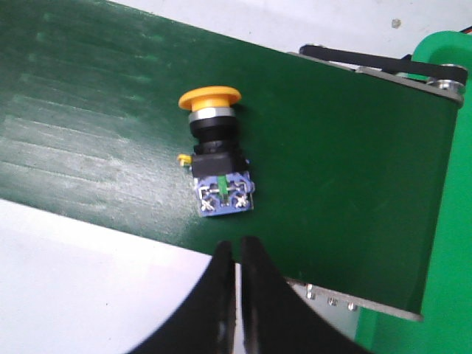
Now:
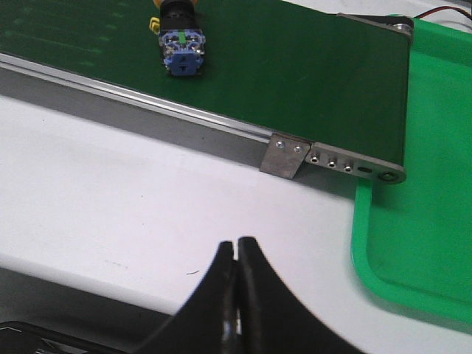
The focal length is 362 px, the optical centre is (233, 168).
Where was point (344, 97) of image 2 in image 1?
[355, 213]
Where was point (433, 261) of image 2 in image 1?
out of view
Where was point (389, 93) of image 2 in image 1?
[418, 202]
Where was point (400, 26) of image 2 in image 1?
[447, 83]
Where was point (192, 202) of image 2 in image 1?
[164, 311]
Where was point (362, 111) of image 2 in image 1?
[377, 235]
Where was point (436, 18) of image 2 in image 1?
out of view
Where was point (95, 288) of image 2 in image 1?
out of view
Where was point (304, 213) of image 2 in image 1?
hidden
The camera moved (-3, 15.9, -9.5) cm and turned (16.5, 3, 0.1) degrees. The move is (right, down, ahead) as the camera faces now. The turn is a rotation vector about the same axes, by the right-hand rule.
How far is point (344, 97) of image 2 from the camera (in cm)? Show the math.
Match in image 1: (355, 213)
Lens distortion: small
Corrected for the turn = (355, 213) rotated by (-16.5, -3, -0.1) degrees = (343, 324)
Shift in y = 324 - 97 = 227 px
Pixels from centre = 324 - 168 = 156 px
Depth = (focal length · move down - pixels from centre · move ahead) / shift = (362 · 15.9 - 156 · (-9.5)) / 227 = (5755.8 - (-1482)) / 227 = 7237.8 / 227 = 31.9 cm
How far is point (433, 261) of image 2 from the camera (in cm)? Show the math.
Match in image 1: out of view, so can't triangulate
Depth ≈ 33.6 cm
